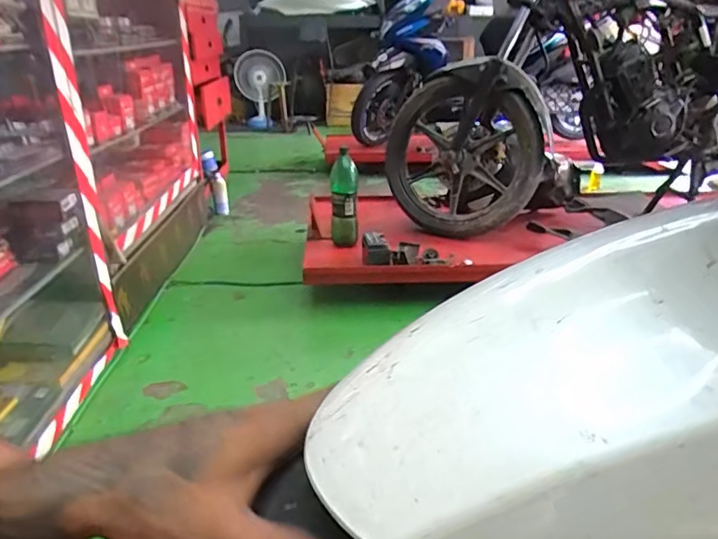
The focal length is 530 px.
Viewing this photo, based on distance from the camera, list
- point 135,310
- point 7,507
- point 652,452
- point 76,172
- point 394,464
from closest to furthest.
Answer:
point 652,452, point 394,464, point 7,507, point 76,172, point 135,310

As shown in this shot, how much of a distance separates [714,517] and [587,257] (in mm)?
107

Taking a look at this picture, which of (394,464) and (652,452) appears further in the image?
(394,464)

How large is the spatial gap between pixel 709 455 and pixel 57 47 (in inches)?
52.44

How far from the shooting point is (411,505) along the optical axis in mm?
183

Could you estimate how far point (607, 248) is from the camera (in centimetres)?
23.1

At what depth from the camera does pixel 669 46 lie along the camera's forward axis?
160.0cm

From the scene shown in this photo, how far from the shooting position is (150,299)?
159.4 cm

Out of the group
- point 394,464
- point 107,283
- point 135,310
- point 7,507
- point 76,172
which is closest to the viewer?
point 394,464

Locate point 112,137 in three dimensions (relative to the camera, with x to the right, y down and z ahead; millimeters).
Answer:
(-729, -389, 1569)

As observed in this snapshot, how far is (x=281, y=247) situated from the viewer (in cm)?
218.8

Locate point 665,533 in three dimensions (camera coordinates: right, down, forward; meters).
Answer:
(0.093, 0.080, 0.162)

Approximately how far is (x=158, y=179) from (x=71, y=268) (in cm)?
60.3

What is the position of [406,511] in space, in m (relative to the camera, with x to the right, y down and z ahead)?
(0.016, 0.084, 0.183)

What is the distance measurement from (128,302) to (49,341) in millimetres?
244

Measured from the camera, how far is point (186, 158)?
2060mm

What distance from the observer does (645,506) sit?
0.16 metres

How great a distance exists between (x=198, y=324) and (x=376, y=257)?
0.58 meters

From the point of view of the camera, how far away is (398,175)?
182.6 centimetres

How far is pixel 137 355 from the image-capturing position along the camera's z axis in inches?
59.23

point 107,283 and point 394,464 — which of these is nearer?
point 394,464

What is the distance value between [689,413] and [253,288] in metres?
1.69

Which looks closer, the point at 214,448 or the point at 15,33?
the point at 214,448
